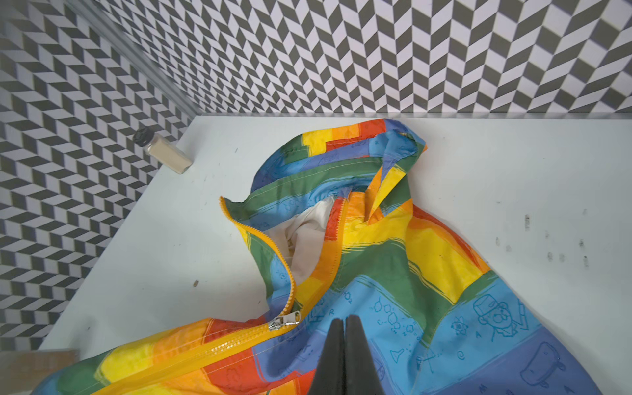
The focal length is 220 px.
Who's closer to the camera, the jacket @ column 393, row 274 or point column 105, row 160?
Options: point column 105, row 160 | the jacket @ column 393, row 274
the jacket @ column 393, row 274
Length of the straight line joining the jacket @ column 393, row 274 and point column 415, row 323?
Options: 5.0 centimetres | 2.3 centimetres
5.0 centimetres
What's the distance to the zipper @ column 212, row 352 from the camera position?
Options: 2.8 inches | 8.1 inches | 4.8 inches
8.1 inches
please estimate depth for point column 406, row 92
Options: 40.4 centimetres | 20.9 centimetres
40.4 centimetres
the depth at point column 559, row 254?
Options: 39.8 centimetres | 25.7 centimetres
25.7 centimetres
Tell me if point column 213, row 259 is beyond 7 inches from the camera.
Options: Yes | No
Yes
